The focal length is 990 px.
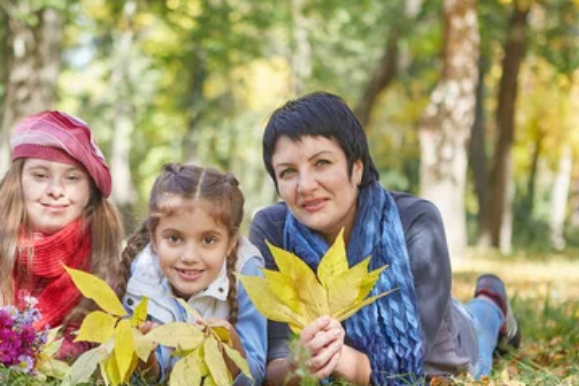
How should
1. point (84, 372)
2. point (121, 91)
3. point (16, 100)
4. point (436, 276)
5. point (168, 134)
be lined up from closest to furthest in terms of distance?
1. point (84, 372)
2. point (436, 276)
3. point (16, 100)
4. point (121, 91)
5. point (168, 134)

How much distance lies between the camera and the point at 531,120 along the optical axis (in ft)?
79.7

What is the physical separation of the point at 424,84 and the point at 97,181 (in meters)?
18.2

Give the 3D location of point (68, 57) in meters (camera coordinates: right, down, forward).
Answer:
(-5.37, -3.29, 23.82)

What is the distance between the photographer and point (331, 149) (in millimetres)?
3646

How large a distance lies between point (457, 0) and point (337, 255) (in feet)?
30.6

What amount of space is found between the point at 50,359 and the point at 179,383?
0.63m

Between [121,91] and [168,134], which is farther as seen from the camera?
[168,134]

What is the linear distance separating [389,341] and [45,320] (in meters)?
1.42

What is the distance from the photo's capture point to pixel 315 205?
3685 mm

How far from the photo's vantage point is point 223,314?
3727 millimetres

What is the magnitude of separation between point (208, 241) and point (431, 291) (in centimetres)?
88

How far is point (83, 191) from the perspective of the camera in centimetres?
409

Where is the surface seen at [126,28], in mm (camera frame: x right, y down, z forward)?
(-2519, -2542, 15216)

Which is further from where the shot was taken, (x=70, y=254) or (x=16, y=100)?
(x=16, y=100)

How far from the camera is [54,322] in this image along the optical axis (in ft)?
13.4

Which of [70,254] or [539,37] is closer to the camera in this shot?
[70,254]

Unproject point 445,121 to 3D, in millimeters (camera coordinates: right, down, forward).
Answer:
(1895, -859, 12112)

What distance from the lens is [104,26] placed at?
806 inches

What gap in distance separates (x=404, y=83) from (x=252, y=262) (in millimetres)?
16815

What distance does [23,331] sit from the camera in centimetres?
342

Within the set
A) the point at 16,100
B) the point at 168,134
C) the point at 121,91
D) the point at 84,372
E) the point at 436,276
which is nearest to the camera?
the point at 84,372

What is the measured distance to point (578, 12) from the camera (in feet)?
55.8
